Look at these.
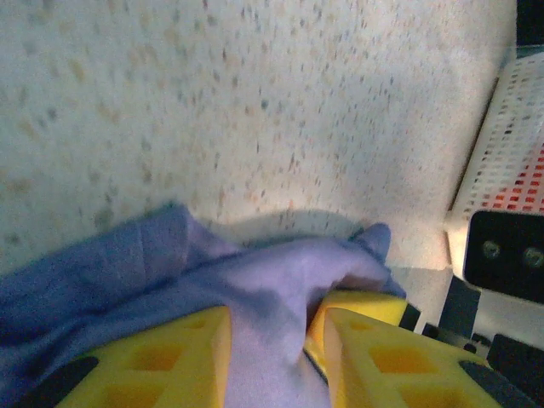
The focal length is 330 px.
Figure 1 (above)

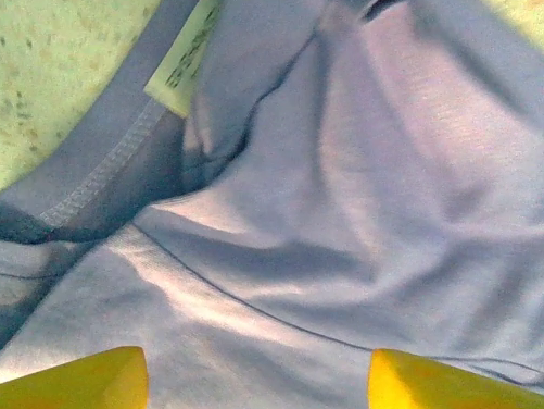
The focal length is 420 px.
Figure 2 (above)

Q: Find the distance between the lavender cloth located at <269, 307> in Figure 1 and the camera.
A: 0.114m
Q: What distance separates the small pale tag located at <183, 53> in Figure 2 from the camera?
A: 0.141m
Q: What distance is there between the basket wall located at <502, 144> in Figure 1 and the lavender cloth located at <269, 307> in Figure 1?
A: 0.419m
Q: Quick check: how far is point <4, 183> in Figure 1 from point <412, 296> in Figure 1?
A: 0.382m
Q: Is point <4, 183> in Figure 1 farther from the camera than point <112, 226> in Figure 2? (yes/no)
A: No
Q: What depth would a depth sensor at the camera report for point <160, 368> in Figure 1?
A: 0.071m
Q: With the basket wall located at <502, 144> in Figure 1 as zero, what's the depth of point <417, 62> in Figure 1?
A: -0.188m
